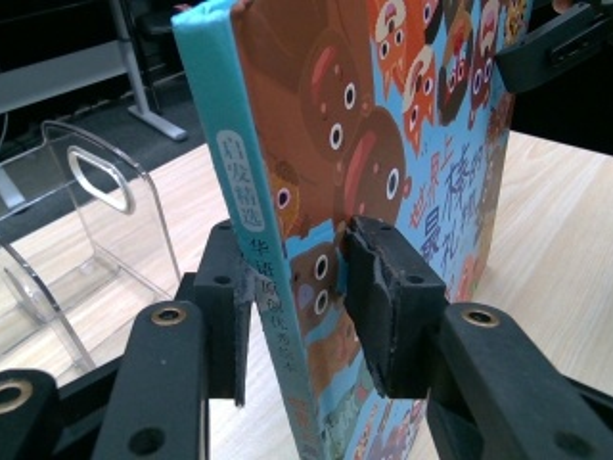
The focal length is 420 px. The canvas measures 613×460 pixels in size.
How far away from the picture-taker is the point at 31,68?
168.6 centimetres

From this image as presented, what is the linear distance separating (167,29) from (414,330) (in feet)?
7.529

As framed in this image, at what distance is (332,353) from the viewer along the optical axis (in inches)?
4.39

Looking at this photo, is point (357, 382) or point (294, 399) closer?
point (294, 399)

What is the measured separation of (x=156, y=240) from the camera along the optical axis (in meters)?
0.281

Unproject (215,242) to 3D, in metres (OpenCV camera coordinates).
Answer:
(-0.020, 0.003, 0.091)

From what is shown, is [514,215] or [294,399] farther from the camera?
[514,215]

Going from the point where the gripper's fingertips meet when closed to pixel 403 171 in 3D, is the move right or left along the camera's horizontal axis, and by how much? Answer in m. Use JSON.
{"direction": "right", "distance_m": 0.035}

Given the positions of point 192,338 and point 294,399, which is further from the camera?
point 294,399

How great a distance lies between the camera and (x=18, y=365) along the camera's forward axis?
297mm

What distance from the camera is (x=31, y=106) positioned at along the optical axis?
1995 millimetres

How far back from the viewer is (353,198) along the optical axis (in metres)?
0.105

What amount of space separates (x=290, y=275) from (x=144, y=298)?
0.988 feet

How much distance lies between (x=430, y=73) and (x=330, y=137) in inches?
3.29

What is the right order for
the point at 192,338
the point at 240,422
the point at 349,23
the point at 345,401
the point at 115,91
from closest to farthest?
the point at 192,338 → the point at 349,23 → the point at 345,401 → the point at 240,422 → the point at 115,91

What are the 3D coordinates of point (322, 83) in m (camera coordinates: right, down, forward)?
(0.003, -0.030, 0.084)

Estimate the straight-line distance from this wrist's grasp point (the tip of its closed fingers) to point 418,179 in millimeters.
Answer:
77

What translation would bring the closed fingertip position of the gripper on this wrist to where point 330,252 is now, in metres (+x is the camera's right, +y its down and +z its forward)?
(0.007, -0.002, -0.015)

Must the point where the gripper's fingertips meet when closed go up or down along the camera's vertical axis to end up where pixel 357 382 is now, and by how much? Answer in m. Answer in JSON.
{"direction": "down", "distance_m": 0.045}

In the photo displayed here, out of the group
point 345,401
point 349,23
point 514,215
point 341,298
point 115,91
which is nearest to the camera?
point 349,23

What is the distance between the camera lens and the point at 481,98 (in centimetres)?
22.5

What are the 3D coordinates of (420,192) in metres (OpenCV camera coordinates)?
(0.046, -0.015, 0.176)

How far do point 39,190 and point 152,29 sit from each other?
80.51 inches

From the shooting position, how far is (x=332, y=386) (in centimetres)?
11.8

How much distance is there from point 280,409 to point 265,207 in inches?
9.22

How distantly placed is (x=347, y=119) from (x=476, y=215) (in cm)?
20.5

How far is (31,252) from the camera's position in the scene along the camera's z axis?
0.394m
